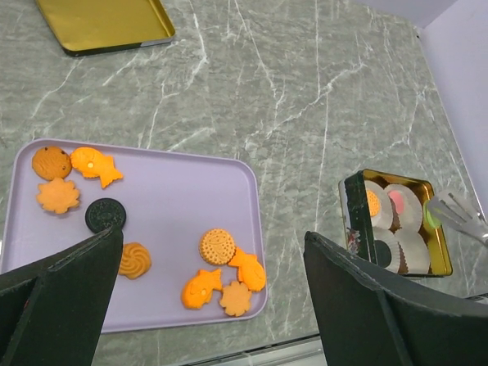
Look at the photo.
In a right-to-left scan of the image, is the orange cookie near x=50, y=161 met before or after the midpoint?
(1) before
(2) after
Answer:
2
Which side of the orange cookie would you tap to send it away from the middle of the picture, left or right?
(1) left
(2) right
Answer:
2
